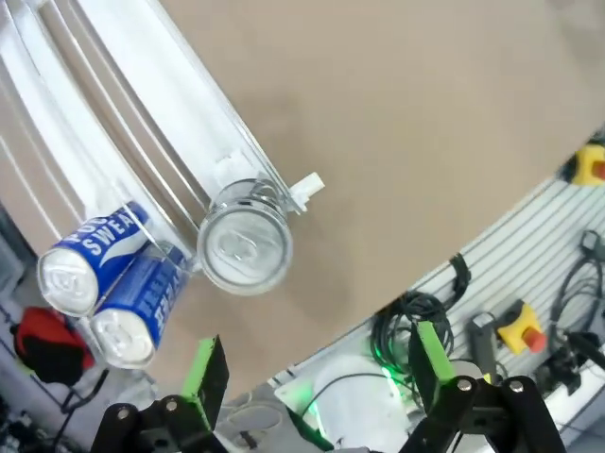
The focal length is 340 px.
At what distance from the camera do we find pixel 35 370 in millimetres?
1067

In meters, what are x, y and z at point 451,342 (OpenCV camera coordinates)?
(0.259, 0.179, 0.569)

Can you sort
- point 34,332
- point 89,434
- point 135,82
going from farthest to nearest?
point 89,434, point 34,332, point 135,82

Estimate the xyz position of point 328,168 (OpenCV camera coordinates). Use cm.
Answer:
(1.9, -7.4, 32.8)

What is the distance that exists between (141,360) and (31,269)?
150.5cm

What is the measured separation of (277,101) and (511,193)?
11.52 inches

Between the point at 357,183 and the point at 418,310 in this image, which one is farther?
the point at 418,310

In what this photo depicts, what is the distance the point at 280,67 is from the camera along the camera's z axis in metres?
0.29

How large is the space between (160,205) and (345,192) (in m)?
0.18

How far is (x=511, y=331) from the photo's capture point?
557mm

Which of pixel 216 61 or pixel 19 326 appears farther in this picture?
pixel 19 326

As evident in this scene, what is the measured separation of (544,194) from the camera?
0.52 meters

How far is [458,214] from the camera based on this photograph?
0.36 meters

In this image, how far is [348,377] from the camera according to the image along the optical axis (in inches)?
20.70

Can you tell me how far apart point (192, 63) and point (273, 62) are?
0.250ft

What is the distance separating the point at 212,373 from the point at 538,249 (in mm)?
651

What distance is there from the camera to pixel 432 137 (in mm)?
330

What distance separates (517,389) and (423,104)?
30.6 cm

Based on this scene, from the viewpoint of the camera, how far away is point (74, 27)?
24.0 centimetres

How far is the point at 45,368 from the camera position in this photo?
106.9 centimetres

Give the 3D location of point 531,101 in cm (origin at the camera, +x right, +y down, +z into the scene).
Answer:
(27.0, -17.3, 32.9)

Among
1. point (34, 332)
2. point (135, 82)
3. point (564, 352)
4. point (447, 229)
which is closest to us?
point (135, 82)

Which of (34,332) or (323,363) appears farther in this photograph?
(34,332)
